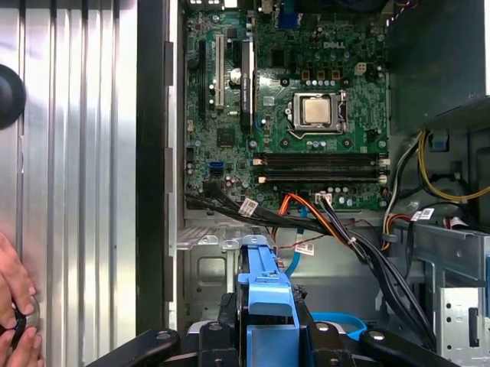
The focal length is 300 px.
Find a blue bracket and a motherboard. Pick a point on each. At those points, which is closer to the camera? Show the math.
Blue bracket: at (272, 344), depth ≈ 11.5 cm
Motherboard: at (286, 102), depth ≈ 36.6 cm
Comparison: 11.5 < 36.6
Closer: blue bracket
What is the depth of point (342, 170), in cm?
35.6
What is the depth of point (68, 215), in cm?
37.8
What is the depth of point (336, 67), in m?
0.37
